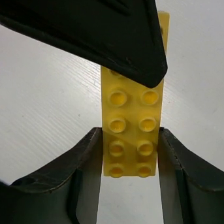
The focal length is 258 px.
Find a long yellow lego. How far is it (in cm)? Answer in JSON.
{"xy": [131, 131], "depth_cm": 13.9}
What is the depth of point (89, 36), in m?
0.10
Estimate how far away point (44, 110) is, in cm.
30.6
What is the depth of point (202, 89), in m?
0.32
